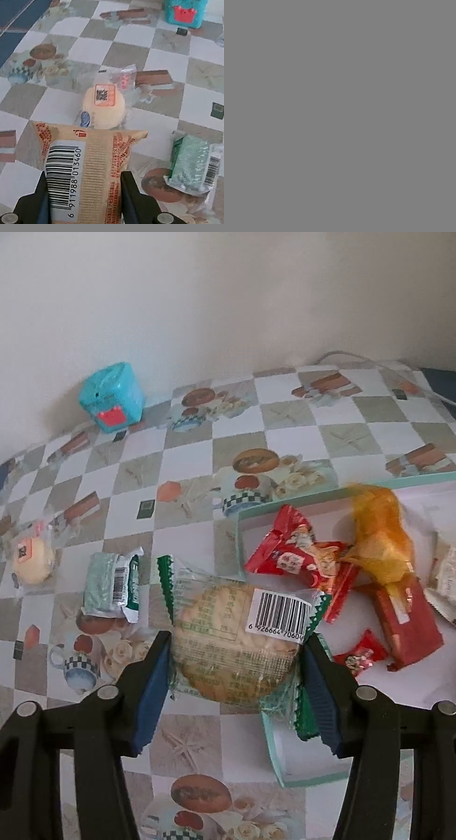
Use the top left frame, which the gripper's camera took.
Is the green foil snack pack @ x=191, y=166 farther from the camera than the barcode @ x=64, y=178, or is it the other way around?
The green foil snack pack is the more distant one.
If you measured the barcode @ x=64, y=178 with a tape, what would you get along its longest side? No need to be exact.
Best guess, 3 centimeters.
